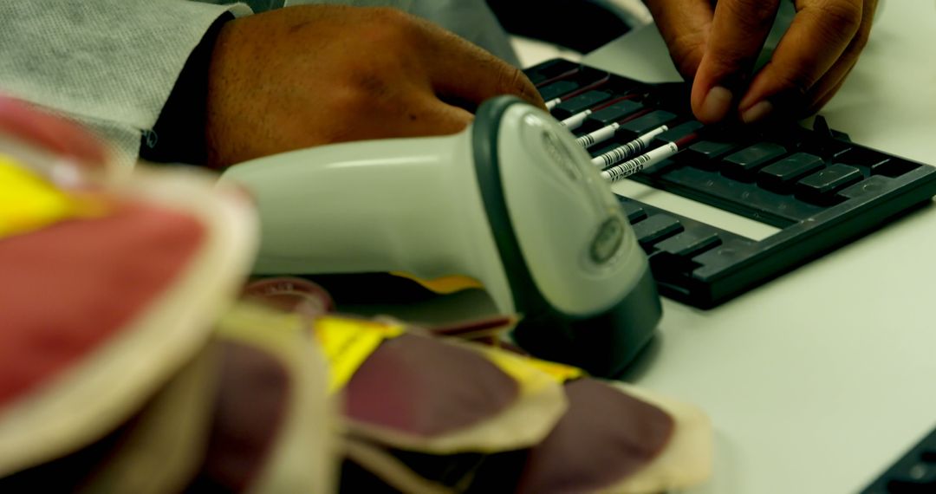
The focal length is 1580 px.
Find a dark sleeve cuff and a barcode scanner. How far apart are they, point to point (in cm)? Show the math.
Dark sleeve cuff: pixel (185, 109), depth ≈ 65.1 cm
Barcode scanner: pixel (472, 227), depth ≈ 53.8 cm
Gap across the image ≈ 12.9 cm
Depth gap = 65.1 − 53.8 = 11.3 cm
Distance = √(gap across the image² + depth gap²) = √(12.9² + 11.3²) = 17.1 cm
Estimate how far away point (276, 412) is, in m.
0.392
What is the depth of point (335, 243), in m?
0.569
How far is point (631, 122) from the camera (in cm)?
73.7
